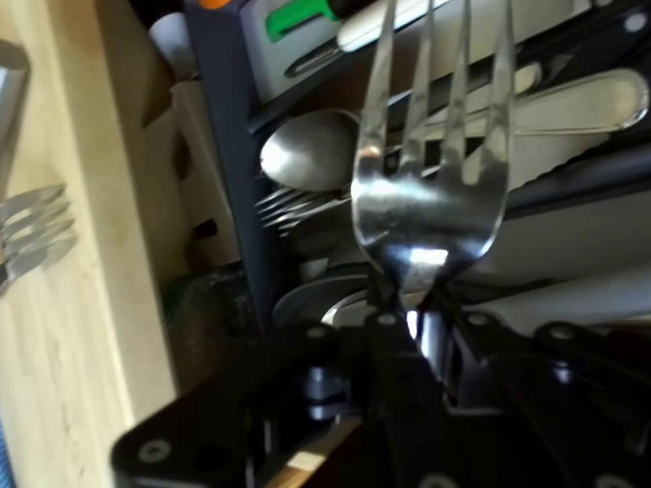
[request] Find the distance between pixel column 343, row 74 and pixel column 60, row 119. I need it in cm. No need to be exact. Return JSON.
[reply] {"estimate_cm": 18}
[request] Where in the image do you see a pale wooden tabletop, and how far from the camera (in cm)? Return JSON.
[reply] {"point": [46, 352], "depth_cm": 31}
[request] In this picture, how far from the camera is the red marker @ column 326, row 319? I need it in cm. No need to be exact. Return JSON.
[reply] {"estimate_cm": null}
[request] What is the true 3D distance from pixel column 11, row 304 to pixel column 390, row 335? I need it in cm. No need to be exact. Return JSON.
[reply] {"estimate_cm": 36}
